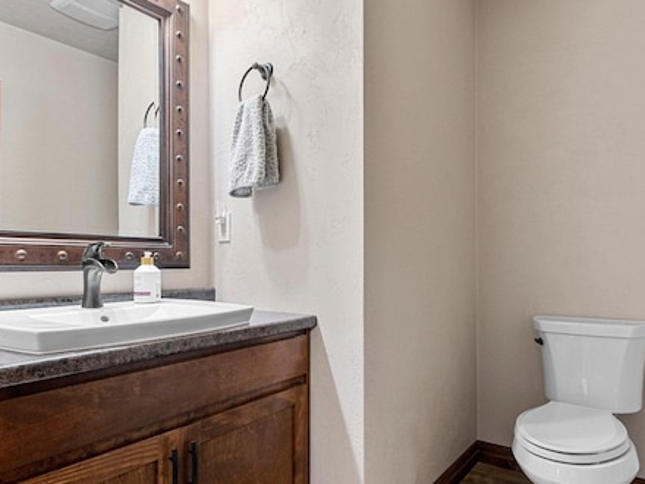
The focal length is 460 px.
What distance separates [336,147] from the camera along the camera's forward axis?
59.3 inches

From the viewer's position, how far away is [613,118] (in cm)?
184

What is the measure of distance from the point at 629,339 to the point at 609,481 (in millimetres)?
628

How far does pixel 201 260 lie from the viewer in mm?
1930

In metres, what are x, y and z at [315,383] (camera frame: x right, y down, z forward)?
(-0.02, 0.48, 1.54)

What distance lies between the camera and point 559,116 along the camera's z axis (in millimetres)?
1980

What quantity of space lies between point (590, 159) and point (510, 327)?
85cm

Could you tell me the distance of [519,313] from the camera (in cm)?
206

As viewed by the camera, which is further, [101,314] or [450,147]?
[450,147]

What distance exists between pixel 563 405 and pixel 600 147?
111 cm

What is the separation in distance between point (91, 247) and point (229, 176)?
1.69 feet

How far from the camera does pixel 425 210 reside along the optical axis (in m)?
1.76

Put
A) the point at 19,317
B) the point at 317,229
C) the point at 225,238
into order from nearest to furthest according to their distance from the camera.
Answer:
the point at 19,317, the point at 317,229, the point at 225,238

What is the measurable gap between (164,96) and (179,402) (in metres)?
1.19

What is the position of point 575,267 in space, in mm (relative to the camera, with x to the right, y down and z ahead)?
(1133, 114, 1916)

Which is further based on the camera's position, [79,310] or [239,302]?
[239,302]

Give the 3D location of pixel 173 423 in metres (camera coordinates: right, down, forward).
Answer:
(-0.37, 0.46, 1.18)

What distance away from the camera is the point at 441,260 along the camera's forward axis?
1866 mm

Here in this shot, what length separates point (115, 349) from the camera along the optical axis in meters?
1.05

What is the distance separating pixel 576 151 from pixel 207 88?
1.62 metres

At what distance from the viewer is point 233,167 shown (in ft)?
5.49

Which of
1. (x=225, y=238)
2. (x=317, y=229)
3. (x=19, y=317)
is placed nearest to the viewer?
(x=19, y=317)
